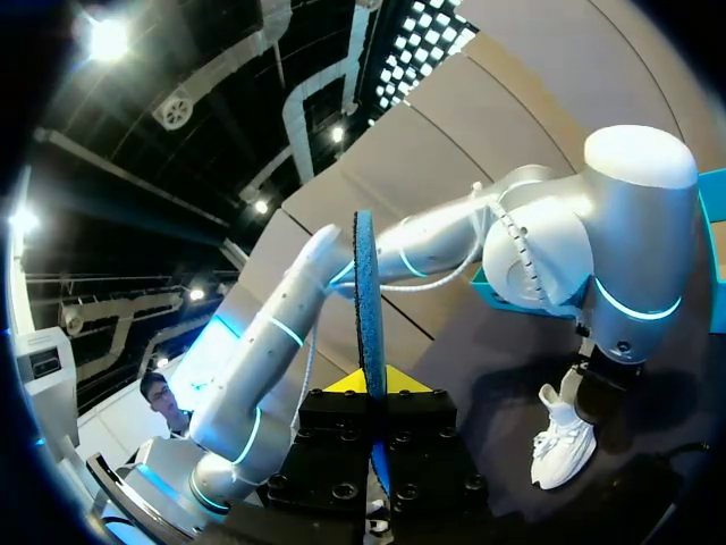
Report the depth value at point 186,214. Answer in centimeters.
378.6
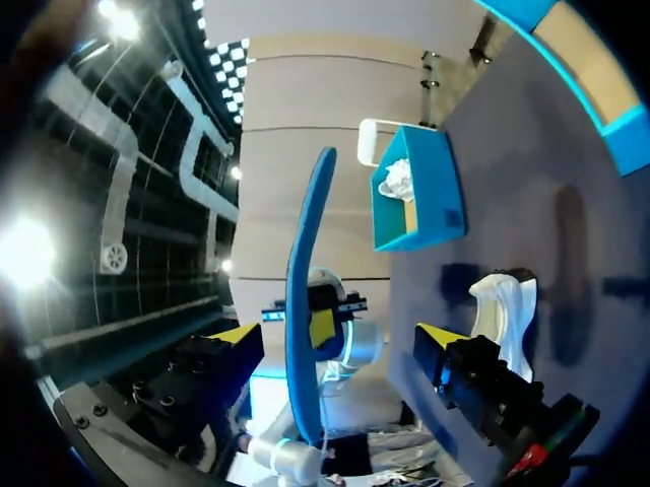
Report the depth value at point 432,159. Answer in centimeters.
47.2
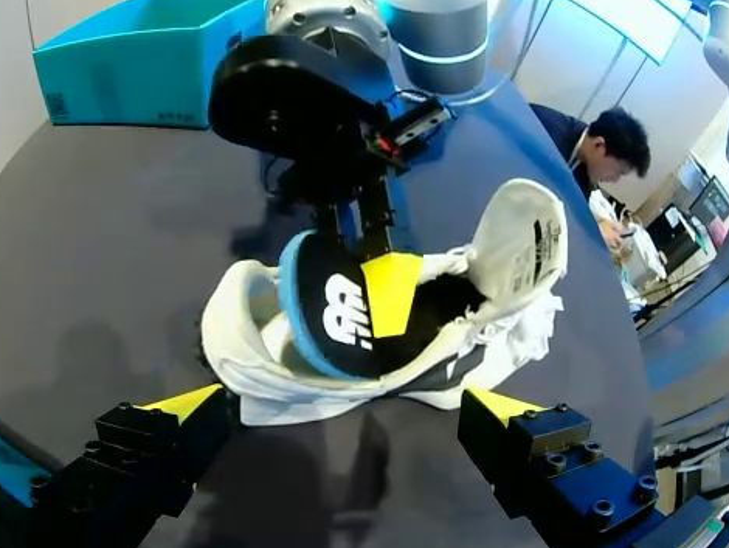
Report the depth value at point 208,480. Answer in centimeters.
17.3
